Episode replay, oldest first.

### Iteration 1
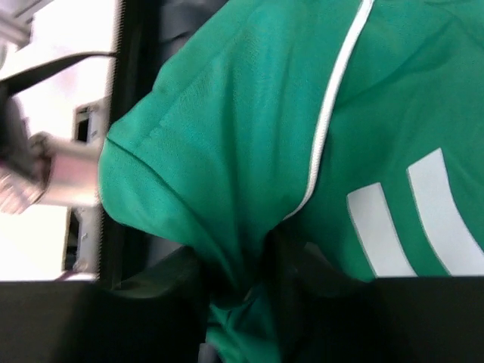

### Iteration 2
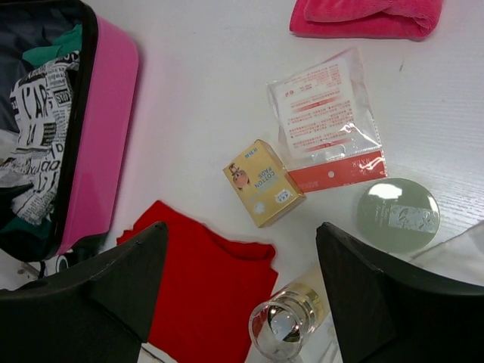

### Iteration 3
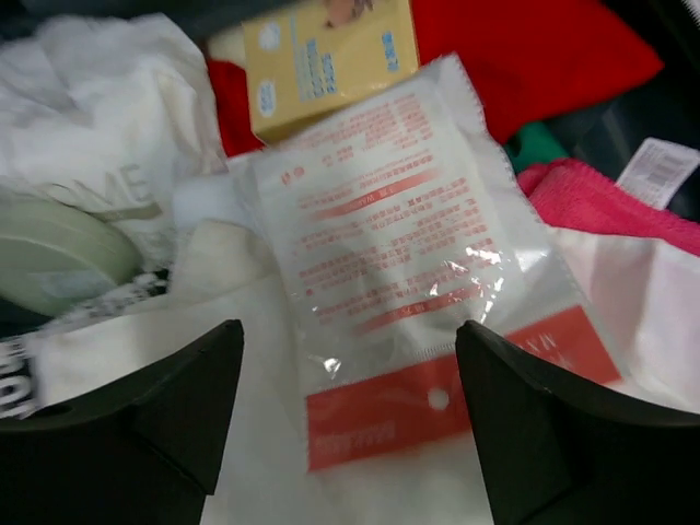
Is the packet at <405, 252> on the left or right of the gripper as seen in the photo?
Right.
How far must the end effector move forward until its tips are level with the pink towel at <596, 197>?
69 millimetres.
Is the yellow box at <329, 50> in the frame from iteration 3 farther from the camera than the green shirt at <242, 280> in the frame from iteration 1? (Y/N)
Y.
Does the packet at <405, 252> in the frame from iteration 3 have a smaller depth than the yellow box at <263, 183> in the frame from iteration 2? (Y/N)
Y.
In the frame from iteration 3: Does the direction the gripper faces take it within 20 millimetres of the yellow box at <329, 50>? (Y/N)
N.
